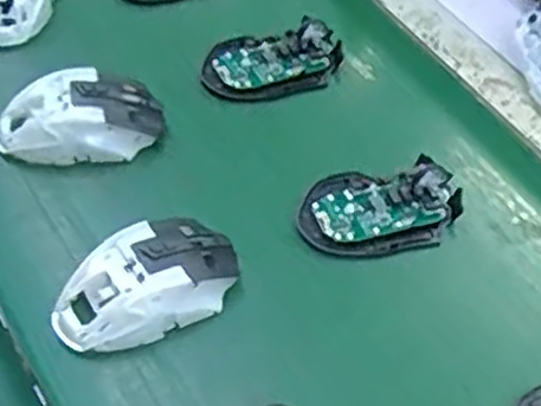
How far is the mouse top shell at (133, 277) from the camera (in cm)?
47.5
